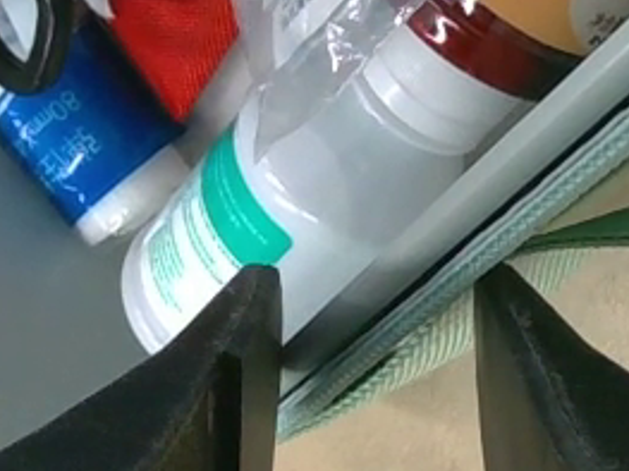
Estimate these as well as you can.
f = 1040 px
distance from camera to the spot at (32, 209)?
25.7 cm

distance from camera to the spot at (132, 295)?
22.4 cm

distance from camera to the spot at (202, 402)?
9.5 cm

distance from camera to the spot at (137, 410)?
9.4 cm

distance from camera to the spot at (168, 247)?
20.9 cm

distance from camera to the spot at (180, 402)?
9.5 cm

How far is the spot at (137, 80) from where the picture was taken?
24.6 cm

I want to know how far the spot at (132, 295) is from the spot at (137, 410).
13.2 cm

